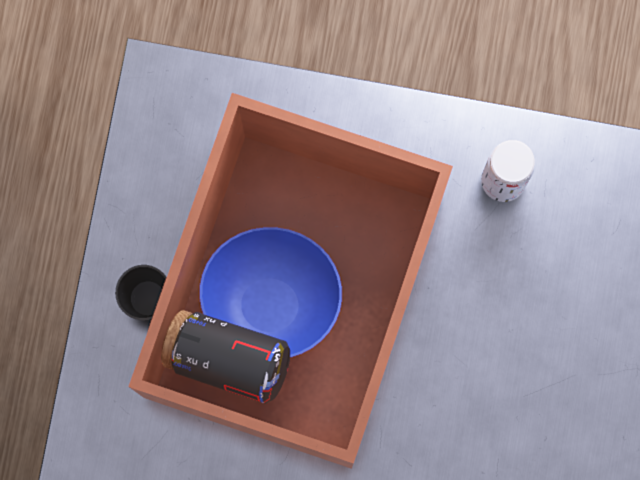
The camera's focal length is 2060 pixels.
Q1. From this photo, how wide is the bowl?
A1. approximately 0.18 meters

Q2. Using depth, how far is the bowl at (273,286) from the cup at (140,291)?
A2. approximately 0.19 meters

